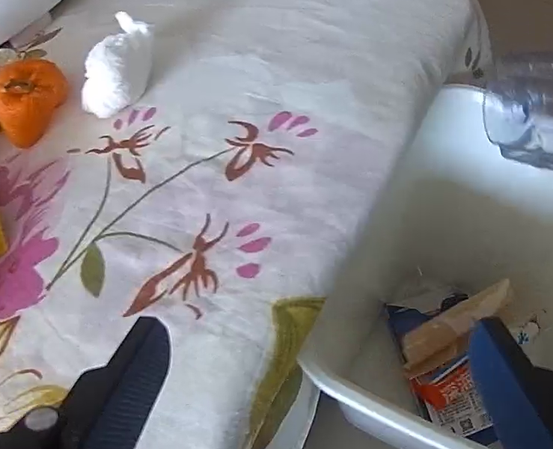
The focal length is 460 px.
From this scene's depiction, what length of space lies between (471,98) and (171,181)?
0.21m

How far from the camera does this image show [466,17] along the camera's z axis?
10.35 inches

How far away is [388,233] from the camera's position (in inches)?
14.91

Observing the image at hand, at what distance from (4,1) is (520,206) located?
44.2cm

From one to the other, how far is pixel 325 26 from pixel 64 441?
0.26 metres

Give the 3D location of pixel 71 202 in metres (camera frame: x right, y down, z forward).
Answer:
(-0.103, -0.010, 0.215)

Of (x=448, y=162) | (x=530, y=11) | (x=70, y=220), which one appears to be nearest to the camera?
(x=70, y=220)

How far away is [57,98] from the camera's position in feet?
0.81

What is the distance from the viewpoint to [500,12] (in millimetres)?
742

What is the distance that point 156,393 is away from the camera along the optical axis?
104 millimetres

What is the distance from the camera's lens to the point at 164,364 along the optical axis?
0.365 ft

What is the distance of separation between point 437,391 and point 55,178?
14.01 inches

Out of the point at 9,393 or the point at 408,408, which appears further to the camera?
the point at 408,408

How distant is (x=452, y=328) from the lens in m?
0.38

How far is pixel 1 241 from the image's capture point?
201 mm

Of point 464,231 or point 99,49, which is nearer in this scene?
point 99,49

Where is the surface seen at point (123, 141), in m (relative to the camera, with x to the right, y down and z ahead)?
(-0.082, -0.043, 0.233)

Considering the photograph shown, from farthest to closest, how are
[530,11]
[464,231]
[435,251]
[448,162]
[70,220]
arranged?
[530,11] > [435,251] > [464,231] > [448,162] > [70,220]

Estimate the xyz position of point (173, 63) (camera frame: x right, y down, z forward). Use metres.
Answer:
(-0.064, -0.097, 0.264)

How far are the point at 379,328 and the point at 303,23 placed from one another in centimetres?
29.3

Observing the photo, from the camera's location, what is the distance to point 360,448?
408 mm

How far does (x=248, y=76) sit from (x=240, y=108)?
0.03 metres
